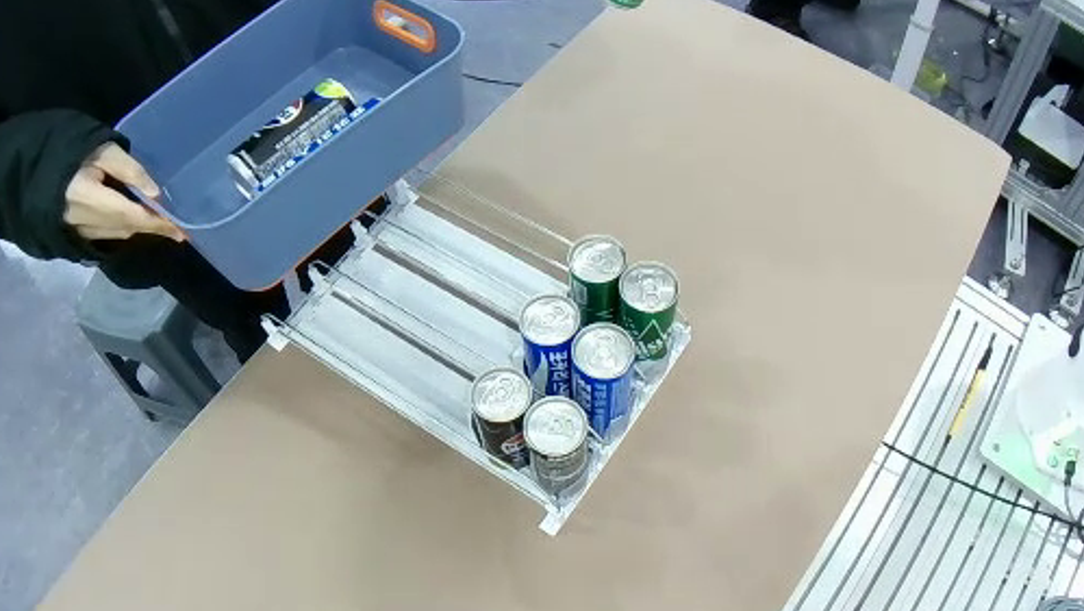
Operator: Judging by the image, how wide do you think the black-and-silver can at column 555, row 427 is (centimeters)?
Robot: 4.7 cm.
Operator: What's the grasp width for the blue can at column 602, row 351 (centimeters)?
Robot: 4.6 cm.
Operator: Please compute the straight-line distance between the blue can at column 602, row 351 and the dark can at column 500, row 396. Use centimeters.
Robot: 9.1 cm.
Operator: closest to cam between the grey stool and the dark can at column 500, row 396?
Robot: The dark can.
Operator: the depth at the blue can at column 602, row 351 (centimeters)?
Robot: 62.6 cm.
